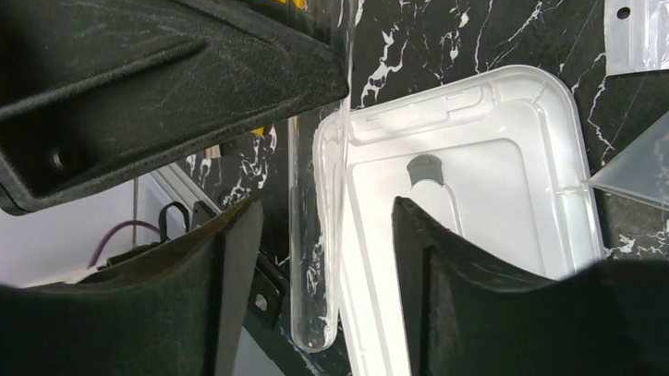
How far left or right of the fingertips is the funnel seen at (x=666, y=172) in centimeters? right: 17cm
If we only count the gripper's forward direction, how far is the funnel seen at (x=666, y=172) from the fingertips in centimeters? 4cm
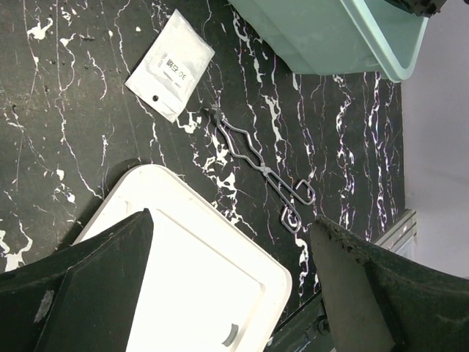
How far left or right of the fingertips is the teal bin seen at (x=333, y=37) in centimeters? right: 10cm
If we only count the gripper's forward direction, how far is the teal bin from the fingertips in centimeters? 23cm
